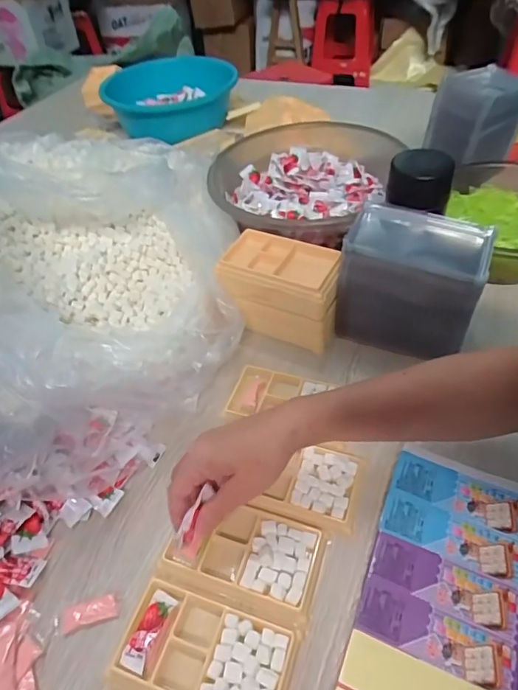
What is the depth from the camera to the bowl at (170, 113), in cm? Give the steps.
Edges: (99, 96), (238, 76)
Real size parallel to the image plane ≈ 30.3 cm
Size in pixels = √((238 − 99)² + (96 − 76)²) = 140 px
Focal length ≈ 470 px
Depth = focal length × real size / size in pixels = 470 × 30.3 / 140 = 101.7 cm
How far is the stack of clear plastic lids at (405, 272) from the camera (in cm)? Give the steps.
Edges: (342, 251), (485, 285)
Real size parallel to the image plane ≈ 16.2 cm
Size in pixels = √((485 − 342)² + (285 − 251)²) = 147 px
Depth = focal length × real size / size in pixels = 470 × 16.2 / 147 = 51.8 cm
